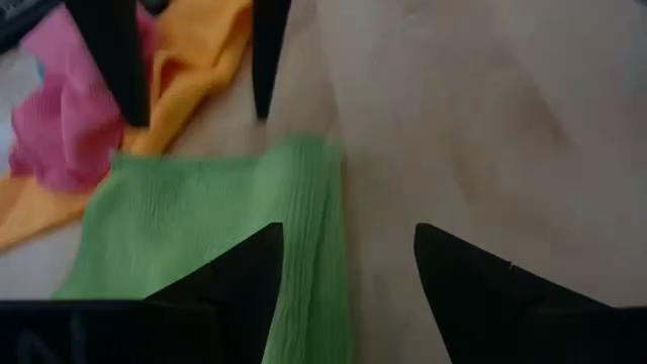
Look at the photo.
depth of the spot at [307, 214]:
15 cm
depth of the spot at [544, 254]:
12 cm
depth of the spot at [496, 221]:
13 cm
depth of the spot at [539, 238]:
12 cm
